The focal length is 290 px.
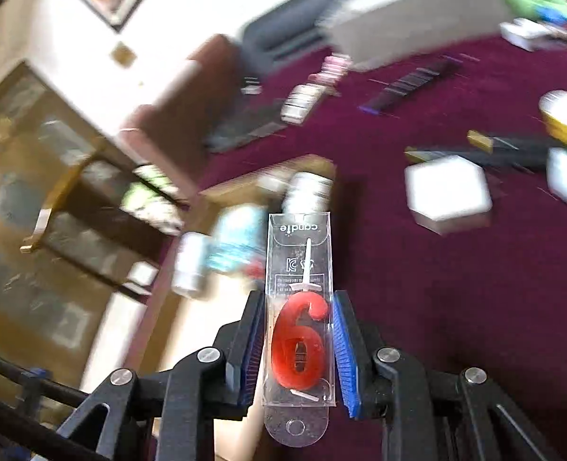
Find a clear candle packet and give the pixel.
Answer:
(298, 343)

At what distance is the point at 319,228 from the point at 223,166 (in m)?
0.413

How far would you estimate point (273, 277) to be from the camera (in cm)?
12.4

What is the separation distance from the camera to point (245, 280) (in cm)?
30.2

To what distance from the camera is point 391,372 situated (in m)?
0.069

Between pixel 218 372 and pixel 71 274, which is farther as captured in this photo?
pixel 71 274

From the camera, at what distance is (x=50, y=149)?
7.242 feet

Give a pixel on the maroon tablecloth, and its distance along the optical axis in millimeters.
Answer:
(500, 319), 139 millimeters

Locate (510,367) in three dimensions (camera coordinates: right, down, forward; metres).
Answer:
(0.133, 0.082, 0.118)

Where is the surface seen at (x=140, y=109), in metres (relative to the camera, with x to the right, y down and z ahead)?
(-0.687, -0.572, 1.191)

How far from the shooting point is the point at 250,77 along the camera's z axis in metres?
1.514

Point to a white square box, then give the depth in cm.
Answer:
[448,191], 19.2 cm

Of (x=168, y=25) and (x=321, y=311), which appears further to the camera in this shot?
(x=168, y=25)

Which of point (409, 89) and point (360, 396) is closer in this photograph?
point (360, 396)

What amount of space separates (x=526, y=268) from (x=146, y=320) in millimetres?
450

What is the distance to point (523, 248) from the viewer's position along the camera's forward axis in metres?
0.149

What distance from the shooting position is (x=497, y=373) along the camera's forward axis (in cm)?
12.3

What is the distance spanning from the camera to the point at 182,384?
6.6 cm

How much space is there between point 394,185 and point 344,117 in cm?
16.0

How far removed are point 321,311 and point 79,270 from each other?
0.818m
